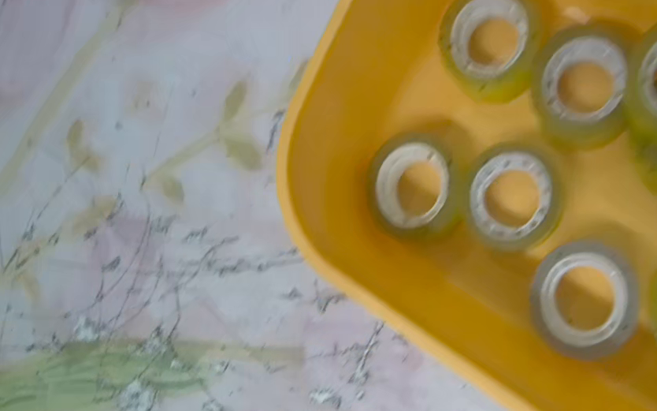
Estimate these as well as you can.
Which object, the point at [185, 34] or the point at [486, 1], has more distance to the camera?
The point at [185, 34]
Looking at this photo, what's the depth of the point at [140, 117] in millimetres?
361 mm
Distance of the point at [124, 342] from the lens in millimetres?
345 mm
Is the point at [400, 72] nearer than 100 mm to the camera or not? True or false?
False
How far from the camera would you say the point at [487, 72] is in millimetres?
237 mm
